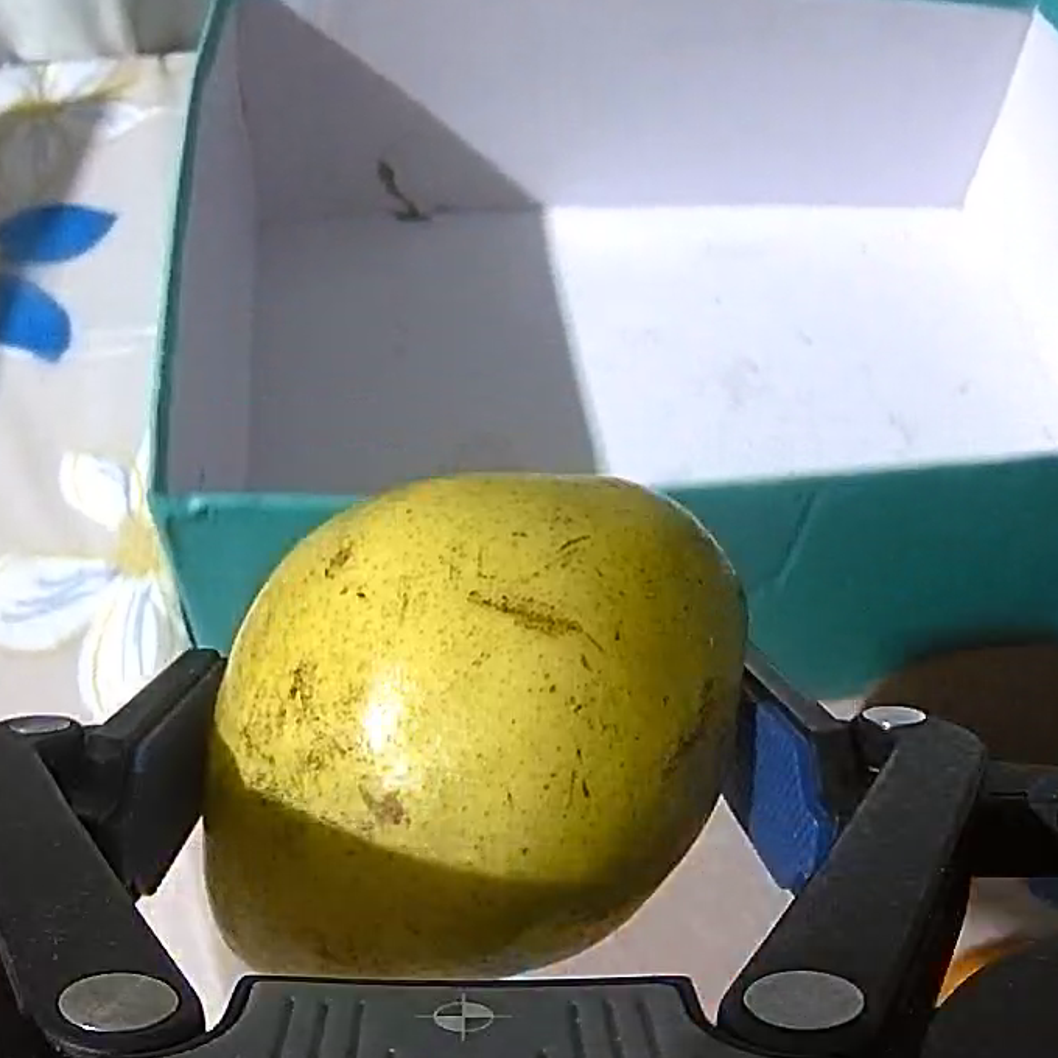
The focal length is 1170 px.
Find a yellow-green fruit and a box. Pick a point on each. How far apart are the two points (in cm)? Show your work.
Yellow-green fruit: pixel (486, 686), depth ~ 10.4 cm
Box: pixel (858, 259), depth ~ 41.5 cm
Difference across the image ~ 16.5 cm
Depth difference = 41.5 - 10.4 = 31.1 cm
Distance = sqrt(difference across the image**2 + depth difference**2) = sqrt(16.5**2 + 31.1**2) = 35.2 cm
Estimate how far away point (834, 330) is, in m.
0.391
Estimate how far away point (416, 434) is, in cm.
35.6
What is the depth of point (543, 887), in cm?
10.3
